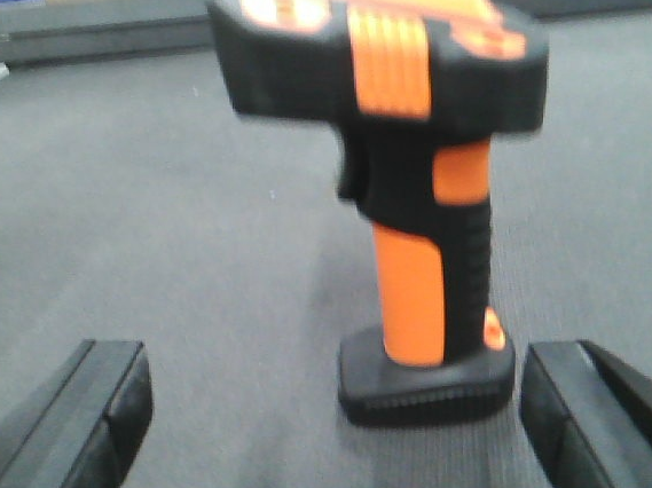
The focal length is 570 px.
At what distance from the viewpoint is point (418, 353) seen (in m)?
0.246

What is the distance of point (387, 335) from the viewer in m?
0.253

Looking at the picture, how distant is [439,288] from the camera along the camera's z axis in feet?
0.744

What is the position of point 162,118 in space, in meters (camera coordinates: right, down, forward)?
(-0.172, -0.132, 0.595)

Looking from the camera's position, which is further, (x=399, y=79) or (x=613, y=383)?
(x=399, y=79)

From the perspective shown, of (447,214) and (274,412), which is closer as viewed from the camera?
(447,214)

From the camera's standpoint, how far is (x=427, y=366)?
0.818ft

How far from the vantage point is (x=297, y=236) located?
0.385m

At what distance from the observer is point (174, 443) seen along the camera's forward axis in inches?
10.12

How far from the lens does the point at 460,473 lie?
23.0 cm

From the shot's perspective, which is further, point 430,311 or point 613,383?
point 430,311

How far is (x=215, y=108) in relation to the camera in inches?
23.78

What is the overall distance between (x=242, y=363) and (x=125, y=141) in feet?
1.131

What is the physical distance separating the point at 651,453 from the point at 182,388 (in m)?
0.240

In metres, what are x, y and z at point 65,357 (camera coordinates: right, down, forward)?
(-0.140, 0.061, 0.311)

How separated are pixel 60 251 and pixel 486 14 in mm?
330

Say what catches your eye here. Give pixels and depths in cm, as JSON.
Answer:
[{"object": "scanner gun", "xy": [407, 188], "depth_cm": 20.4}]

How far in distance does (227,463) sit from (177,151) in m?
0.342
